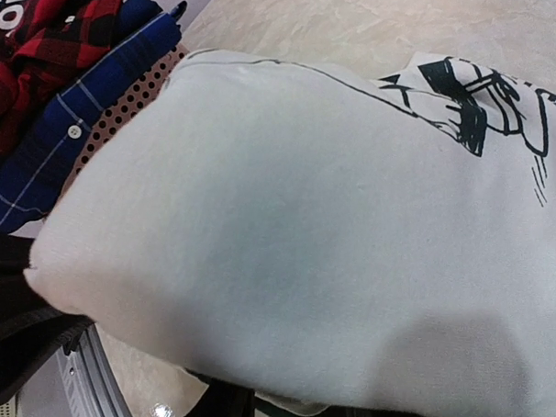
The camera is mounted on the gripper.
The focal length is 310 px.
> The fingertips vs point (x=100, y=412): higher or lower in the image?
higher
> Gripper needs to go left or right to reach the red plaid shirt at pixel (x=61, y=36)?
left
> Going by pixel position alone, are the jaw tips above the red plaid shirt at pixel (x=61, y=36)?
no
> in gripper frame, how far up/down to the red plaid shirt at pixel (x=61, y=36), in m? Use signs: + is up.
0.131
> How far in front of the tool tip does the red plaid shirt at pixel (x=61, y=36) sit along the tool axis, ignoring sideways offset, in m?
0.171
